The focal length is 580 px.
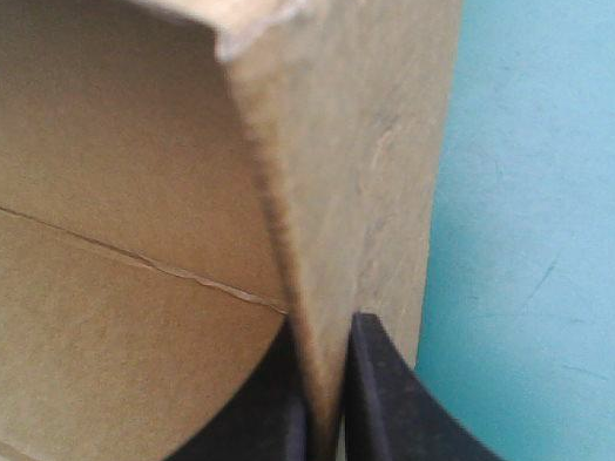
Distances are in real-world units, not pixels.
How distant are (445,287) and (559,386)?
0.210 ft

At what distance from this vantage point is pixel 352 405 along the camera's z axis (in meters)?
0.099

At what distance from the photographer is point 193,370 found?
8.10 inches

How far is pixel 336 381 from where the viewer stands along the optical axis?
0.102 m

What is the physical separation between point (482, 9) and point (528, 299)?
15.4 cm

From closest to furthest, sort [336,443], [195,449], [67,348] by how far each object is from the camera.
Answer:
[195,449] < [336,443] < [67,348]

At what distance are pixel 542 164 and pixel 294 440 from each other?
0.240m

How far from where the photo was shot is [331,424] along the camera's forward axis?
10.0cm

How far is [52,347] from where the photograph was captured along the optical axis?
0.724ft

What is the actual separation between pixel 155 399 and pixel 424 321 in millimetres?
132

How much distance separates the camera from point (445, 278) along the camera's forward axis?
280 mm

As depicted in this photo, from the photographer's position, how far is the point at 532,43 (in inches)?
11.48

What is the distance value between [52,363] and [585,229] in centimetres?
23.1

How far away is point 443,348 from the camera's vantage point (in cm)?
27.4

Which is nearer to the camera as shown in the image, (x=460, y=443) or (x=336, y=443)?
(x=460, y=443)

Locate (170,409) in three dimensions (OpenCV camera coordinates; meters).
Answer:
(-0.046, 0.060, 0.201)

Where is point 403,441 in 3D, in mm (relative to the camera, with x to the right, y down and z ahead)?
(12, 27, 75)

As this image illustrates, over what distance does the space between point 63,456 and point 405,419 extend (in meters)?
0.161

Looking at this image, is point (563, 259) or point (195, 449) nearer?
point (195, 449)

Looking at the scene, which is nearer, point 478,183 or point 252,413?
point 252,413

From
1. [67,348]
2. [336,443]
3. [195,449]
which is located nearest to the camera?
[195,449]

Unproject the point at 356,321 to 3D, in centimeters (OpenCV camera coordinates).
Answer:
(0.9, 1.7, 11.2)

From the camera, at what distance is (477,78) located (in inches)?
11.65
